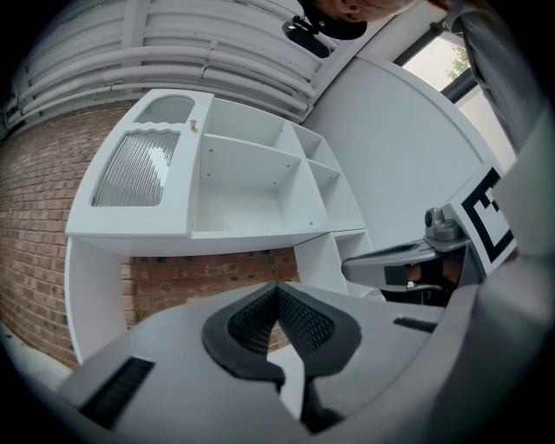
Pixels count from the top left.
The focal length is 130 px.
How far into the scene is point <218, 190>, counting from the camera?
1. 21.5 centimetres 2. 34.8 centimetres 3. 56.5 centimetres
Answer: 3
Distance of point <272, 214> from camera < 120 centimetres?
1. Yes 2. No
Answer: 1
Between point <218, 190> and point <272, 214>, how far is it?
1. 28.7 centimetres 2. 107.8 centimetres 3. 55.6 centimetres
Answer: 1
